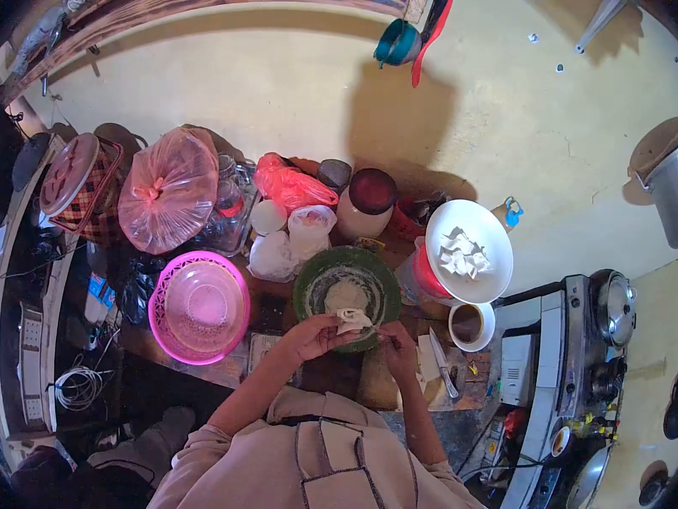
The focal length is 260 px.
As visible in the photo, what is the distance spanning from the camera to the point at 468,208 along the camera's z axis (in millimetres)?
448

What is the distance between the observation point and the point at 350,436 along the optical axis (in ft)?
0.822

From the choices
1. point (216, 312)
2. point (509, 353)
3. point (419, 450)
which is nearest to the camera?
point (419, 450)

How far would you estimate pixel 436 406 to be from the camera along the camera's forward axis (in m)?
0.565

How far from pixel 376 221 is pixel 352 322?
0.280 metres

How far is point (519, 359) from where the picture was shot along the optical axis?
125.4 cm

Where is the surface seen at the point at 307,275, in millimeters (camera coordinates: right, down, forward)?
(-74, 50, 613)

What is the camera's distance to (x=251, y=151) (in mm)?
652

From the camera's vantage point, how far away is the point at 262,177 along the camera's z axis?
60.2 centimetres

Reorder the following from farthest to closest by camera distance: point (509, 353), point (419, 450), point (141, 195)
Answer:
1. point (509, 353)
2. point (141, 195)
3. point (419, 450)

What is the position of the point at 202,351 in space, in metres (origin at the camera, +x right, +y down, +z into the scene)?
(-0.325, 0.230, 0.531)

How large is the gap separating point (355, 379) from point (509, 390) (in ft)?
4.542

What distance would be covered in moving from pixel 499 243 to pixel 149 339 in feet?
2.847

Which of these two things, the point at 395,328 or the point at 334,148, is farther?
the point at 334,148

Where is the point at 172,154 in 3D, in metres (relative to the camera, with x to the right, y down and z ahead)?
(-0.394, -0.238, 0.493)

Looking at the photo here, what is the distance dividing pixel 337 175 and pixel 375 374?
0.486 meters

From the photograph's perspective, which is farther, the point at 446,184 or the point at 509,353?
the point at 509,353

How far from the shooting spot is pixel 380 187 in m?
0.539

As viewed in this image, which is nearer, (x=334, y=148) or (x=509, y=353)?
(x=334, y=148)

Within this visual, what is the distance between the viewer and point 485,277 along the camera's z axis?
1.417 ft

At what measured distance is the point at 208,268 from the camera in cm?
58.3

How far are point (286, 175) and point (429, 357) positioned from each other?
1.864 ft

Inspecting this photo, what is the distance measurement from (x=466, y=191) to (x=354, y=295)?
0.414m
